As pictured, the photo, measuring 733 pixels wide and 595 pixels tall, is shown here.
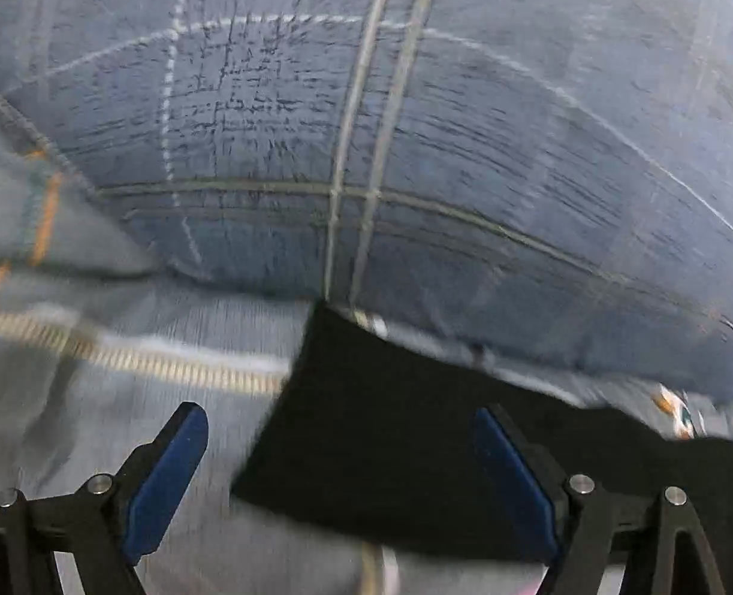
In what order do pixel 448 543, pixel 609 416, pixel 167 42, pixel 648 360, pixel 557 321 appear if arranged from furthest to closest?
pixel 648 360 → pixel 557 321 → pixel 609 416 → pixel 448 543 → pixel 167 42

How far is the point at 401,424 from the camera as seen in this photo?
0.162 m

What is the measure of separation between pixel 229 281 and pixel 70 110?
0.424 ft

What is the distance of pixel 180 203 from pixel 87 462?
13.0cm

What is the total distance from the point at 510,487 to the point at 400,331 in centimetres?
13.1

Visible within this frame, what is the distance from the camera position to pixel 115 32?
9.7cm

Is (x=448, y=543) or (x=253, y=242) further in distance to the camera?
(x=253, y=242)

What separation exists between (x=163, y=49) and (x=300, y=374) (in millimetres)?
156

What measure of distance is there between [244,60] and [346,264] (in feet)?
0.370

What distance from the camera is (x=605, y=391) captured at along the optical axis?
0.247m

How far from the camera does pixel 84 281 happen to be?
13.0 centimetres

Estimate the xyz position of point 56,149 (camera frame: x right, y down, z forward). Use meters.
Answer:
(-0.143, -0.071, 0.117)

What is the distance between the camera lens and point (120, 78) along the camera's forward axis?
0.364ft

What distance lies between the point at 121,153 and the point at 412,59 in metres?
0.135

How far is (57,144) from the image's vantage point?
121 mm

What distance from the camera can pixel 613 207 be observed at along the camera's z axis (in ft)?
0.566

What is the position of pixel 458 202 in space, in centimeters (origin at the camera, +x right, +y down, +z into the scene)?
(4.4, -4.5, 16.8)

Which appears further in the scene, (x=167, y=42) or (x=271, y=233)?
(x=271, y=233)

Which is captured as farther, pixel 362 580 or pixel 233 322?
pixel 233 322

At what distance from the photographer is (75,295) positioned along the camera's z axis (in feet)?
0.408

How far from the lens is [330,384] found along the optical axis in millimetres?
163

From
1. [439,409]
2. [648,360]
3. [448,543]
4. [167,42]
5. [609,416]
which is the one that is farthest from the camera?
[648,360]

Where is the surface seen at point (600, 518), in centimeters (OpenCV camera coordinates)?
(4.9, 4.5, 5.5)
